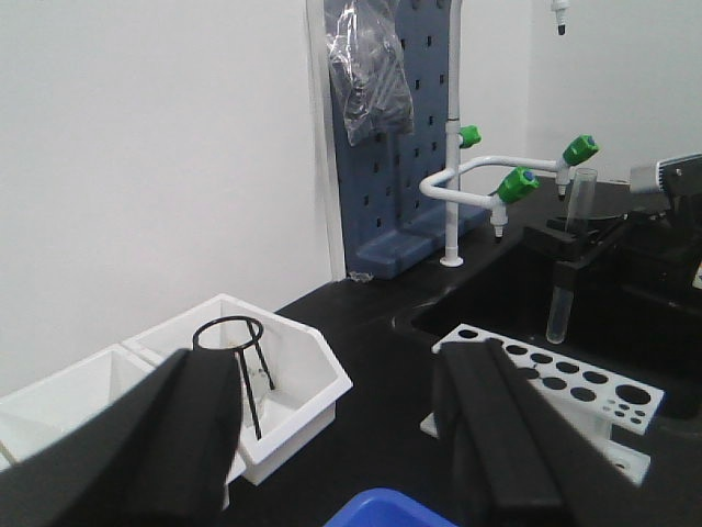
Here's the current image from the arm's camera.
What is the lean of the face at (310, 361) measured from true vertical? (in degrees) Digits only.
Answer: 4
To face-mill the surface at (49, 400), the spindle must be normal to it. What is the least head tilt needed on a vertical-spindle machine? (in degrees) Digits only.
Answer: 82
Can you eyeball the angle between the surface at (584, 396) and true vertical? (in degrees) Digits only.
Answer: 89
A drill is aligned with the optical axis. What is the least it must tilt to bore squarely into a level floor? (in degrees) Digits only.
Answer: 66
